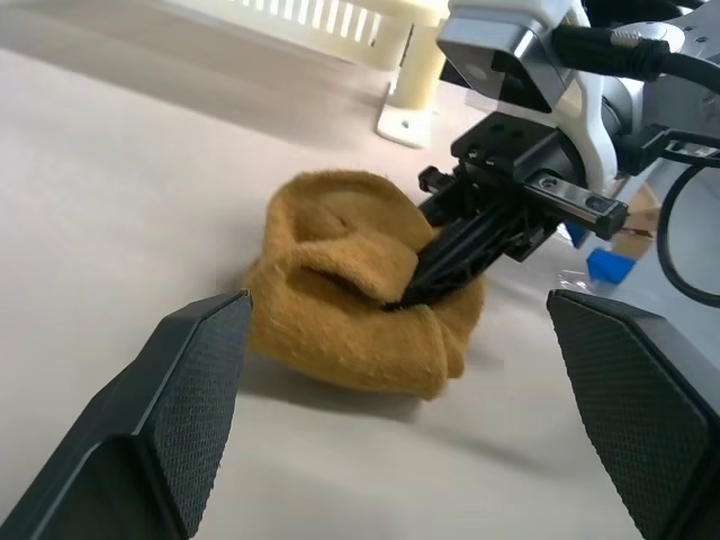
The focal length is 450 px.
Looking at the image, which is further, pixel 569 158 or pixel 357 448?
pixel 569 158

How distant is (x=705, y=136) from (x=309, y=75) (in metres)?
0.334

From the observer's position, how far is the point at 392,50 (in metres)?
0.289

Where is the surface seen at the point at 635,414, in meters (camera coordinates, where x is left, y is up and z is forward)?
(-0.045, -0.023, 0.071)

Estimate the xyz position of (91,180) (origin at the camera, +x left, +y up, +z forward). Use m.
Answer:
(0.129, 0.046, 0.211)

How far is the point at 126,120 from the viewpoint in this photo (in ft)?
0.879

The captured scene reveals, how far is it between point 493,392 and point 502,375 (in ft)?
0.038

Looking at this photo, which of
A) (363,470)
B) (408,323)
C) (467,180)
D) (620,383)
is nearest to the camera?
(620,383)

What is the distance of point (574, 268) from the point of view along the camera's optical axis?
0.268 metres

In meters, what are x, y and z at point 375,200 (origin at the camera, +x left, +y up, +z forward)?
(-0.006, 0.030, 0.180)

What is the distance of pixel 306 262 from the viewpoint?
0.145 meters

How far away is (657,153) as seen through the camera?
0.198 m

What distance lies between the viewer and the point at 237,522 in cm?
11.5

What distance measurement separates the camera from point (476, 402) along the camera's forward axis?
16.6cm

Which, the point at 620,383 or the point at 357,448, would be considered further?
the point at 357,448

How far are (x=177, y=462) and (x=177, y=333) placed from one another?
20 mm

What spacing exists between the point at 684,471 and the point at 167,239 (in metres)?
0.189

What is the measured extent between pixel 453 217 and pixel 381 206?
50 millimetres

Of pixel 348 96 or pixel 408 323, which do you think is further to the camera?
pixel 348 96

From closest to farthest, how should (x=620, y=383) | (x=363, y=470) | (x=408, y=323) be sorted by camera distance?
(x=620, y=383) → (x=363, y=470) → (x=408, y=323)

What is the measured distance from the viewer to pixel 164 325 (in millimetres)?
76

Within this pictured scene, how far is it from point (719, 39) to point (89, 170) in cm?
29.9

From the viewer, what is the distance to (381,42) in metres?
0.284
